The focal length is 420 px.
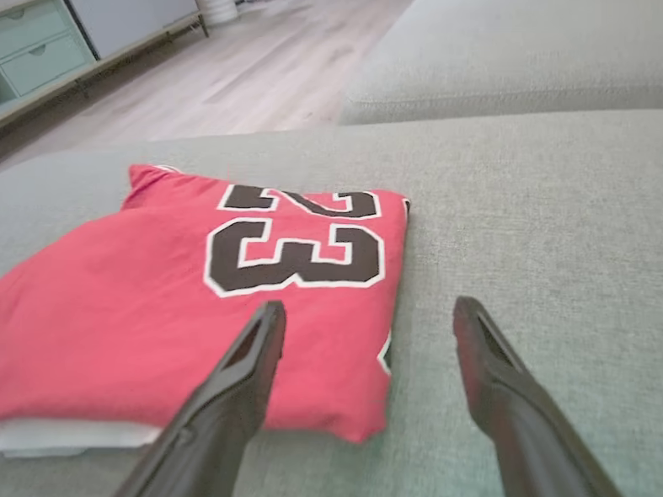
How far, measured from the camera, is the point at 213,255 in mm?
192

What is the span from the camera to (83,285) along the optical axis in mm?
213

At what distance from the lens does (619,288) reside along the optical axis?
171mm

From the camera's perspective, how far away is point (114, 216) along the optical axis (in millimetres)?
237

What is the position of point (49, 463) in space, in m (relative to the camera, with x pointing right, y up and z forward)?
(-0.125, -0.095, 0.182)

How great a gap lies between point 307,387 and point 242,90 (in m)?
1.849

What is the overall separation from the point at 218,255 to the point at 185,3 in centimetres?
304.3

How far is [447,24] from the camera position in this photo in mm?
613

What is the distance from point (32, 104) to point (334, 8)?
1804mm

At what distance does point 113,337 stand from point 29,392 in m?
0.039

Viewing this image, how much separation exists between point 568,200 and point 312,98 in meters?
1.438

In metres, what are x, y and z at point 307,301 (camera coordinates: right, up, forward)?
(-0.009, -0.021, 0.166)

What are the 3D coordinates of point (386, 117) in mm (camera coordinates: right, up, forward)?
(69, 163, 529)

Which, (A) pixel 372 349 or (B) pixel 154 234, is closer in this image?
(A) pixel 372 349

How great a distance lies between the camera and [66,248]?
239mm

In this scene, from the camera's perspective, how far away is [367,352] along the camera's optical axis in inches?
5.92

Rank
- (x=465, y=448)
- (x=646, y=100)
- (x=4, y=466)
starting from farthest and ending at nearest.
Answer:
(x=646, y=100)
(x=4, y=466)
(x=465, y=448)

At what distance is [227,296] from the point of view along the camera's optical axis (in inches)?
7.04

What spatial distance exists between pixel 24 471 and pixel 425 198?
244mm

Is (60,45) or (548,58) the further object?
(60,45)

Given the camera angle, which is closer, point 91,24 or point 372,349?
point 372,349

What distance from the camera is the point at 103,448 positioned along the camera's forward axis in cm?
18.0

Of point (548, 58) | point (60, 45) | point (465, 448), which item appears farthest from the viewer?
point (60, 45)
